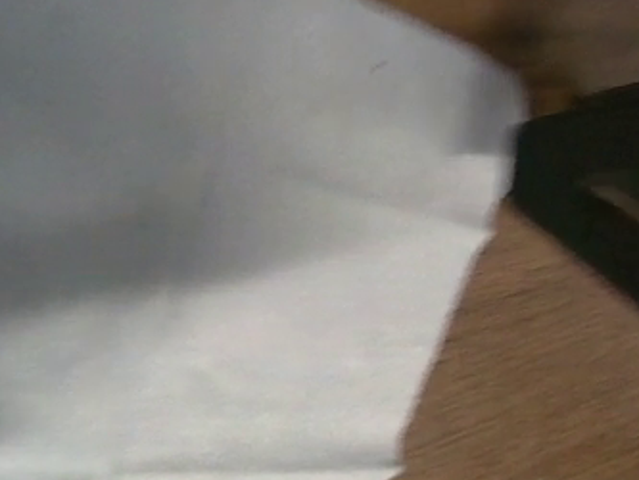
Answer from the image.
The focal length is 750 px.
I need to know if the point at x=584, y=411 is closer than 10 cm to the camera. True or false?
False.
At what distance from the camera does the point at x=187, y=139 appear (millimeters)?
110 mm.
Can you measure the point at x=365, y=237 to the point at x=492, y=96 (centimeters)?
3.5 cm.
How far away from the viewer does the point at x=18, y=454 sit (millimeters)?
110 mm.
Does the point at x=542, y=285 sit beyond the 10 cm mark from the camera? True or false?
True.
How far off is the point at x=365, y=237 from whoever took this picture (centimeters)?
13.5 cm.
